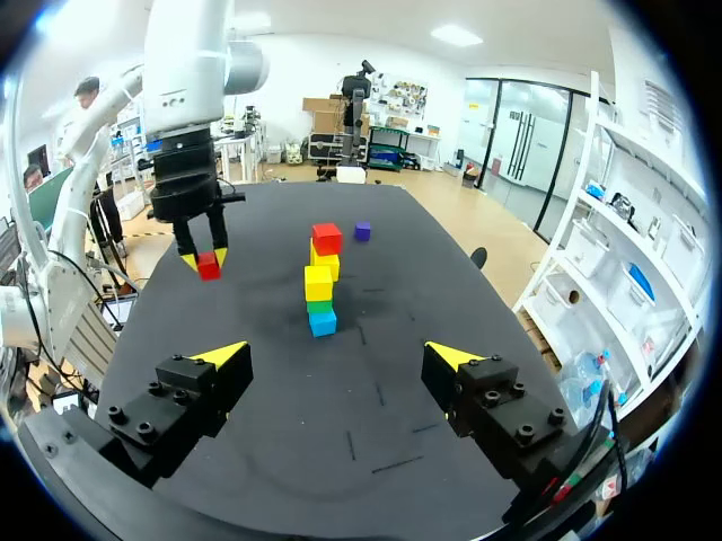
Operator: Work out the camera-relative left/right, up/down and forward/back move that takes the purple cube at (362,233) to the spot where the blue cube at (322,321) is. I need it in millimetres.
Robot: Left by 66 mm, down by 135 mm and back by 209 mm.
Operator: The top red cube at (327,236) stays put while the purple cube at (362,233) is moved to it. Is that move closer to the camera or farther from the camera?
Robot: Closer.
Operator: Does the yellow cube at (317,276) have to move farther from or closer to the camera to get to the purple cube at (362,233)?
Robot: Farther.
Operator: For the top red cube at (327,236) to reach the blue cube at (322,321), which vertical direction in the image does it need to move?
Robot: Down.
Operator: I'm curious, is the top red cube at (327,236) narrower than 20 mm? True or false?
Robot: False.
